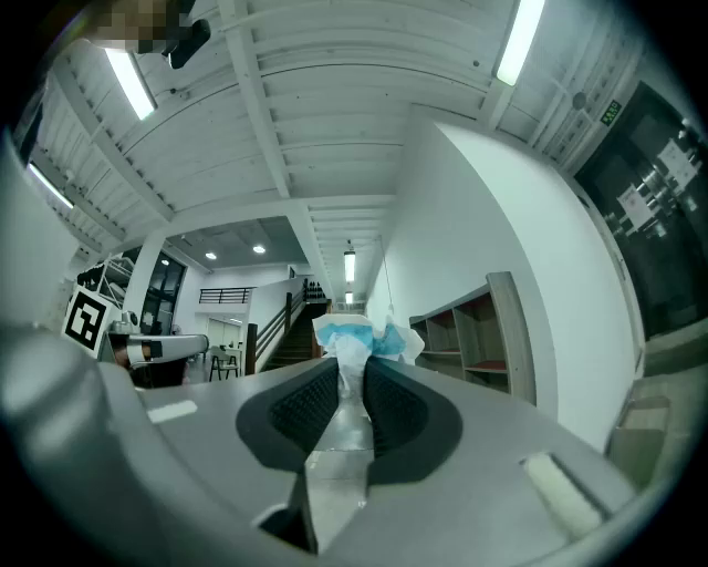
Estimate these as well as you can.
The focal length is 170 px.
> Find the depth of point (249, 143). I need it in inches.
45 inches.
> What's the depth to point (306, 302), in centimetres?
659 centimetres.
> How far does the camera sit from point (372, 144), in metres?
1.34 metres.
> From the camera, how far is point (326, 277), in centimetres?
374 centimetres.
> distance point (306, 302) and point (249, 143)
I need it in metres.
5.94 metres.
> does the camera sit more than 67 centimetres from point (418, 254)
Yes.
